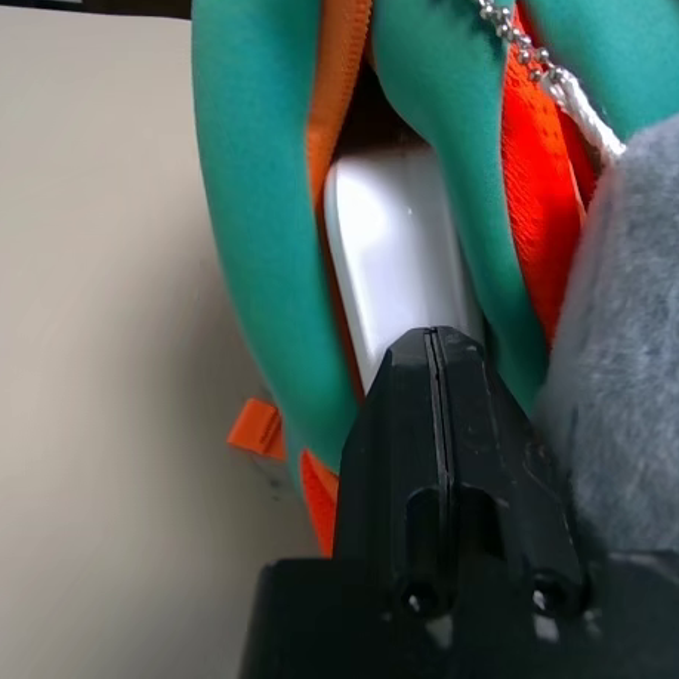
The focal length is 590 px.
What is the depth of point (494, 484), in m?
0.07
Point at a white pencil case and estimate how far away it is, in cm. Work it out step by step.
Pixel: (389, 252)
Edges: (337, 276), (458, 247)
Apparent span = sqrt((458 - 337)^2 + (276 - 247)^2) = 124 px
Physical span ≈ 2.3 cm
Distance from the camera = focal length * physical span / apparent span = 590 * 2.3 / 124 = 10.9 cm
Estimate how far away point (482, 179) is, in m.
0.10
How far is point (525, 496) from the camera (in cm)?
7.3
